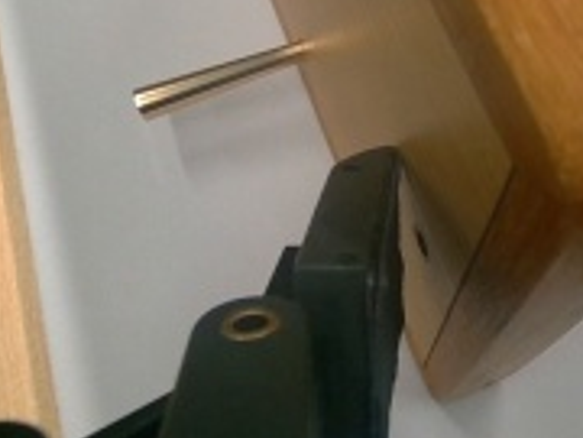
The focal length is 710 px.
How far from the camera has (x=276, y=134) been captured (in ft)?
0.605

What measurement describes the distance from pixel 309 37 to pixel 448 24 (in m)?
0.104

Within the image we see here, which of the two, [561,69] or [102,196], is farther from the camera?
[102,196]

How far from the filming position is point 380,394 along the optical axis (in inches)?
3.04

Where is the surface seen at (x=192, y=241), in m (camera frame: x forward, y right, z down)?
(0.176, -0.022, 0.005)

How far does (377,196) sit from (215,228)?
3.72 inches

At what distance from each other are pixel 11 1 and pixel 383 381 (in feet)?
0.553

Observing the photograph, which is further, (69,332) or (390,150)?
(69,332)

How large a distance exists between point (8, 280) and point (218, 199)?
0.056 metres

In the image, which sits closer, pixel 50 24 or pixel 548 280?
pixel 548 280

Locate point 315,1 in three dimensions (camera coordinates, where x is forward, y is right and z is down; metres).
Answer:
(0.133, 0.005, -0.041)

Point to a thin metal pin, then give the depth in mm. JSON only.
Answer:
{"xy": [218, 76], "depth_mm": 187}

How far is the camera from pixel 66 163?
18.6 centimetres

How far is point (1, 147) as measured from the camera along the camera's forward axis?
0.200 m

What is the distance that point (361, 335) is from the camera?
74 millimetres

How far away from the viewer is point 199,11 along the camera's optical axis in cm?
19.8

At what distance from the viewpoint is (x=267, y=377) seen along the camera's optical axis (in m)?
0.065

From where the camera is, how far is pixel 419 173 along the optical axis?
0.089m
